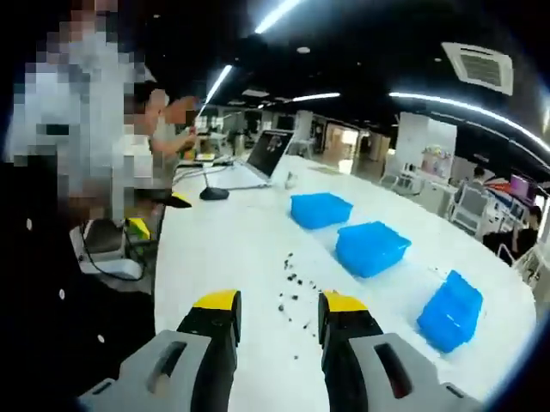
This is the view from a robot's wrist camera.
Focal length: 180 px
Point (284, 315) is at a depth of 9.0 inches.
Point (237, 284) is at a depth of 10.8 inches.
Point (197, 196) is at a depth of 22.9 inches.
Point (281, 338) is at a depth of 7.6 inches.
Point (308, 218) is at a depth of 18.3 inches.
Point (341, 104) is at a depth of 171.3 inches.
